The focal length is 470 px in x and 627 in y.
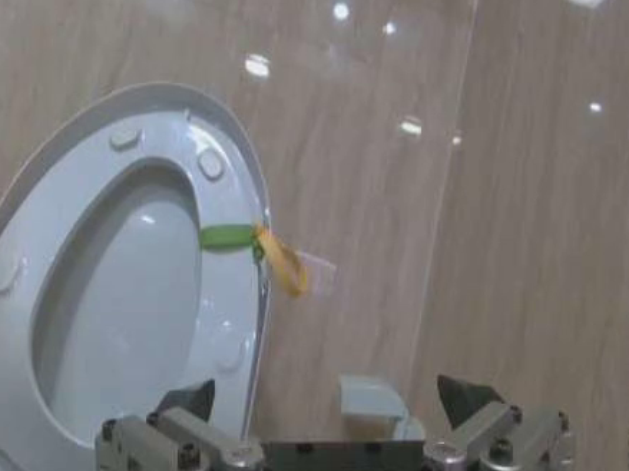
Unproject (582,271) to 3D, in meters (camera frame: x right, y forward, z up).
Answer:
(0.253, 0.435, -0.025)

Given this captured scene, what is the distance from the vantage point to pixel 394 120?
38.18 inches

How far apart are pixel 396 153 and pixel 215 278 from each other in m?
0.489

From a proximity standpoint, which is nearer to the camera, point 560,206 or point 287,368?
point 560,206

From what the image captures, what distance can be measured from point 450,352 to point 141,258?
48.1 centimetres

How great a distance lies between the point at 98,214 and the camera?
0.655 m

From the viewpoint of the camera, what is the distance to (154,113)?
2.330 ft

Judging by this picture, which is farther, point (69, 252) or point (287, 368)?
point (287, 368)

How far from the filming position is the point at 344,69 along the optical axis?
98.1 centimetres

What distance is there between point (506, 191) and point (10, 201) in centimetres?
69.1

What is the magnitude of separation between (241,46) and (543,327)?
0.731 metres

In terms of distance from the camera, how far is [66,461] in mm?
511

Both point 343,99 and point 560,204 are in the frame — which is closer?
point 560,204

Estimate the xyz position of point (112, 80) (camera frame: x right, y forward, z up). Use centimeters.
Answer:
(-41.5, 95.1, 23.8)

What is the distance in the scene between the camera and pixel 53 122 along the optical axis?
0.927 m

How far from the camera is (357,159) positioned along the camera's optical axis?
37.66 inches

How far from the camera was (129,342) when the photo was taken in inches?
24.87

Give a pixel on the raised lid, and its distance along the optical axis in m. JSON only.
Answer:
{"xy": [122, 259], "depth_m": 0.660}
